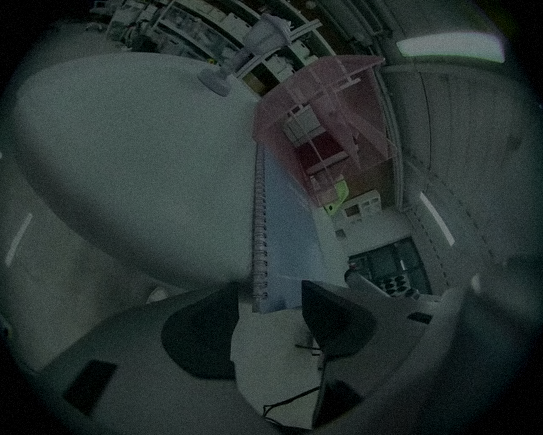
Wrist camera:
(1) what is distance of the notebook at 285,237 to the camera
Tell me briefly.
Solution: Approximately 156 millimeters.
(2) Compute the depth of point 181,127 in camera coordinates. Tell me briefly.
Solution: Around 94 millimeters.
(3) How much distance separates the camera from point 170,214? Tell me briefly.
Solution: About 70 millimeters from the camera.
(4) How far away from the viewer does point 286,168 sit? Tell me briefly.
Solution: Maybe 273 millimeters.
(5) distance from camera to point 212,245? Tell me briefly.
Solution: It's 87 millimeters away.
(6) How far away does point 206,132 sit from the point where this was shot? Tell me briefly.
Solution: Approximately 120 millimeters.
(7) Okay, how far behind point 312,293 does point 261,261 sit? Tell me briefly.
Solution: Around 32 millimeters, I think.
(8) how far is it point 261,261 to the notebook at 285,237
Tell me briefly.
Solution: My estimate is 56 millimeters.
